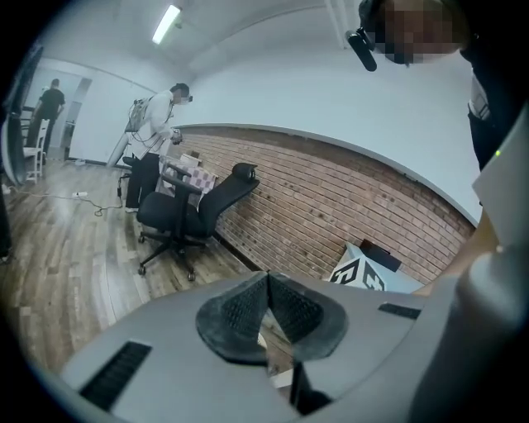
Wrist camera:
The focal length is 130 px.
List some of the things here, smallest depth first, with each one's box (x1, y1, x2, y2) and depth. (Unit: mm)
black office chair: [137, 163, 260, 281], 696 mm
checkered box: [164, 161, 217, 206], 1377 mm

